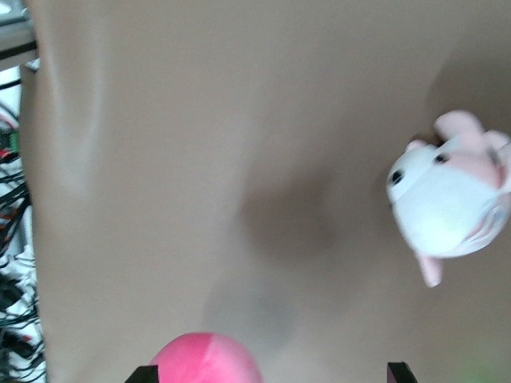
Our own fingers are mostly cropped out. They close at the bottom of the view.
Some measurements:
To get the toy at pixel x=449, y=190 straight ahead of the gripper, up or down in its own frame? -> Up.
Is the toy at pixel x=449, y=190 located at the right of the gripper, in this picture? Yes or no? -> Yes.
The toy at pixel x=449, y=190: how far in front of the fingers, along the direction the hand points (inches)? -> 6.8 in.
